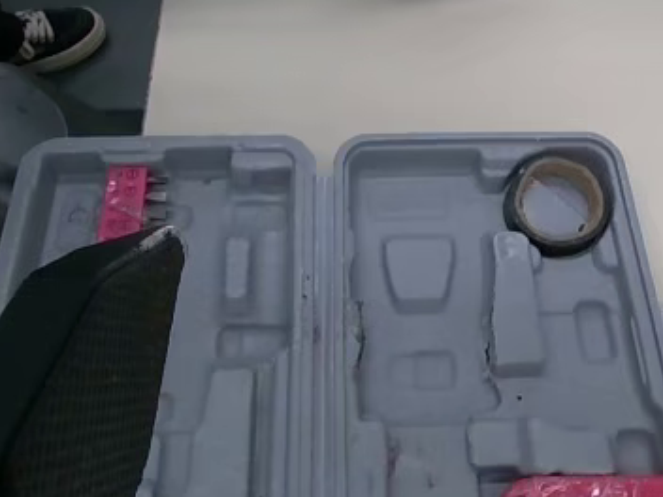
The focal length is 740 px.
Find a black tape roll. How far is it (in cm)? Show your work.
Position in the image: (547, 166)
Edges: (515, 172), (599, 238)
Span in the image = sqrt((599 - 515)**2 + (238 - 172)**2) = 107 px
Physical span ~ 4.3 cm
Depth = focal length * physical span / span in the image = 740 * 4.3 / 107 = 29.7 cm
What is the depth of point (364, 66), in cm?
35.2
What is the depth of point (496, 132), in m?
0.310
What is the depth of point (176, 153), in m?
0.304
